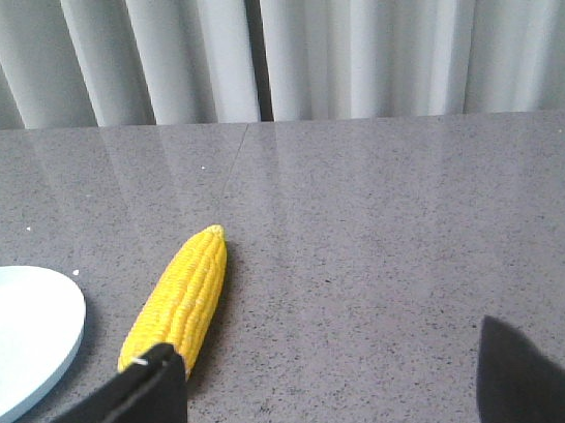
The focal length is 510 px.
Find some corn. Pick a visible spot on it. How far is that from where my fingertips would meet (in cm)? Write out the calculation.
Where the fingertips would meet: at (337, 376), depth ~ 11.7 cm
Corn: at (177, 312), depth ~ 35.2 cm
Forward = object depth - fingertip depth = 35.2 - 11.7 = 23.5 cm
Right of the fingertips ~ -10.4 cm
Down from the fingertips ~ 2.1 cm
Total distance = sqrt(forward**2 + right**2 + down**2) = sqrt(23.5**2 + (-10.4)**2 + 2.1**2) = 25.8 cm
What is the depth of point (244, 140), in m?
0.691
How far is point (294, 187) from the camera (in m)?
0.581
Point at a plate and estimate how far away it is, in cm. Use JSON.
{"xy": [41, 309], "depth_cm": 41.5}
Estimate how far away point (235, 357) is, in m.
0.377
